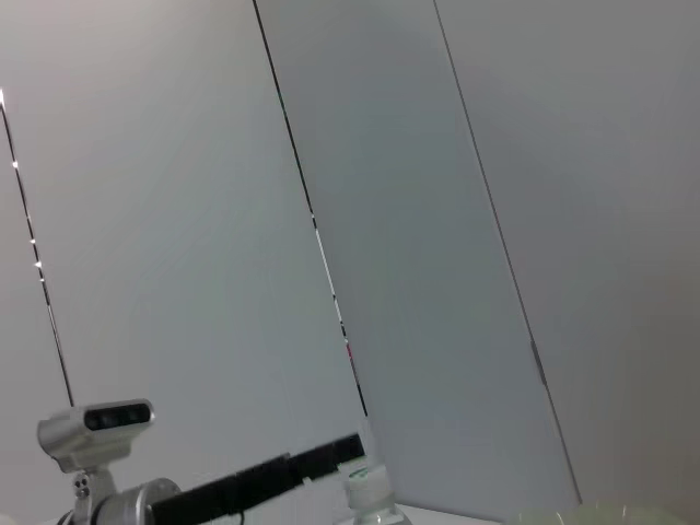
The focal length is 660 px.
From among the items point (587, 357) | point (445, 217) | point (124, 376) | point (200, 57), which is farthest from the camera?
point (200, 57)

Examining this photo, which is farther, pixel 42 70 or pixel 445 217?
pixel 42 70

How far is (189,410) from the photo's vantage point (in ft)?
3.037

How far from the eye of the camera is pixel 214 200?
39.01 inches

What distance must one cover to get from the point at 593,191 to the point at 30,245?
692mm

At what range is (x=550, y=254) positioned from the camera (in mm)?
661

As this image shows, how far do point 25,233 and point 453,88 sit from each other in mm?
573

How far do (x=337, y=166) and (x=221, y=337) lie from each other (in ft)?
0.982

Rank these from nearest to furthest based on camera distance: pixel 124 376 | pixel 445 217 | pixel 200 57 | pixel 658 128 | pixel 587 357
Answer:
pixel 658 128
pixel 587 357
pixel 445 217
pixel 124 376
pixel 200 57

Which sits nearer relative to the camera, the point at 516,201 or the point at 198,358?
the point at 516,201

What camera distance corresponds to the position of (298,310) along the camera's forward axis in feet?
3.342

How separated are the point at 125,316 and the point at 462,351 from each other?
0.456 metres

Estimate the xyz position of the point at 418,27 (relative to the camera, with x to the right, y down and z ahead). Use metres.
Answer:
(0.069, -0.269, 0.757)

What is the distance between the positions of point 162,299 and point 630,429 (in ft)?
2.037

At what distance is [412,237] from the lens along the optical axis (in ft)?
2.768

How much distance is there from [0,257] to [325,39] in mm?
513

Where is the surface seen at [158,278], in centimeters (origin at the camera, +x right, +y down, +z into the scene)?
(-28.0, 2.0, 93.4)

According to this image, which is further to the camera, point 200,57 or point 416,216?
point 200,57

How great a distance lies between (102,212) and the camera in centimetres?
91.6

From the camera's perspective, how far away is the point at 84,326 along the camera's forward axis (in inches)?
34.69

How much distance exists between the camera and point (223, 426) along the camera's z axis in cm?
94.4

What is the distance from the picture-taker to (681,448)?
1.914 feet

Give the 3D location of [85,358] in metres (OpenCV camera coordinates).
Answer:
(-0.356, 0.124, 0.876)
